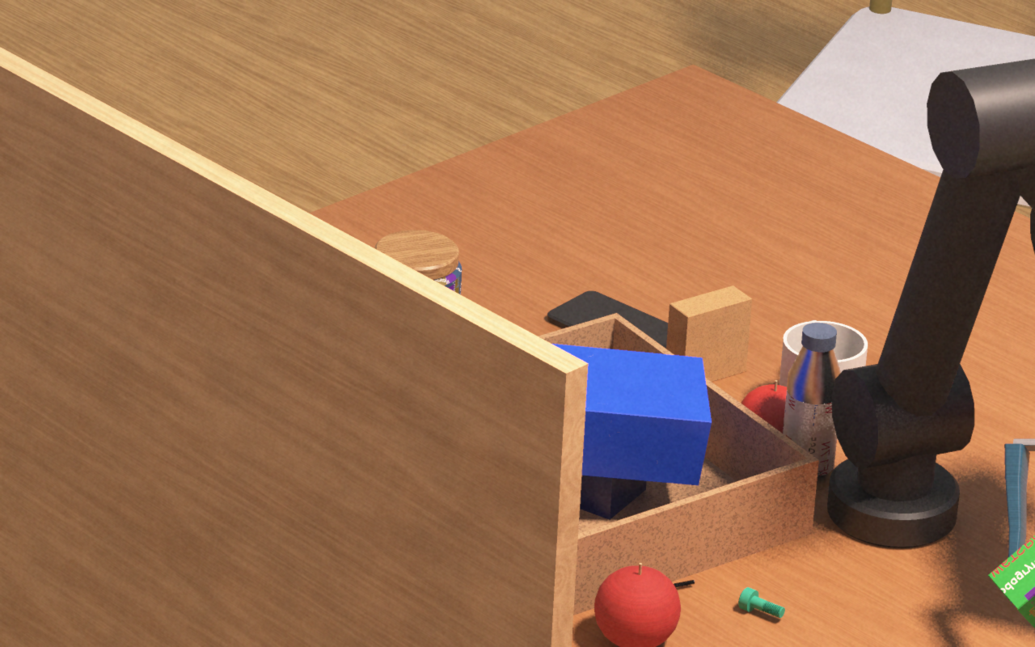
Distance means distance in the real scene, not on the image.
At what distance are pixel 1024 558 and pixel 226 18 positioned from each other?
303.2 centimetres

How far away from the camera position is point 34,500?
292.1 cm

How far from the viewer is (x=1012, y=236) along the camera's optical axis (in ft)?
12.211

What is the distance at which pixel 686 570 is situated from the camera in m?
3.141

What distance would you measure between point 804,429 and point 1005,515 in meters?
0.193

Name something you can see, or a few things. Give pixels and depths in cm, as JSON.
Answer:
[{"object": "box", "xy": [712, 331], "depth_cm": 341.0}]

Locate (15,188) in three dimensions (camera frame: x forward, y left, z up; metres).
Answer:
(2.799, 0.379, 0.102)

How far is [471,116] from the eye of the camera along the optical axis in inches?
214.48

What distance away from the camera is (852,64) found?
456.7 centimetres

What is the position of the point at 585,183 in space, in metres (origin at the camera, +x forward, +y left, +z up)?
(3.785, -0.070, 0.142)

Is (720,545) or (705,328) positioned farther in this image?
(705,328)

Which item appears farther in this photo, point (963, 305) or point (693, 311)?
point (693, 311)

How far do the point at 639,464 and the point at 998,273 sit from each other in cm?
63.0

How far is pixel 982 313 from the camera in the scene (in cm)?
357.8

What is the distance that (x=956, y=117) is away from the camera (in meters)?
2.925

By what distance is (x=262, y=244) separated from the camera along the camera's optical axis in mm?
2591

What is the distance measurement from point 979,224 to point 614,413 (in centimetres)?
36.3

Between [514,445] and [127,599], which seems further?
[127,599]
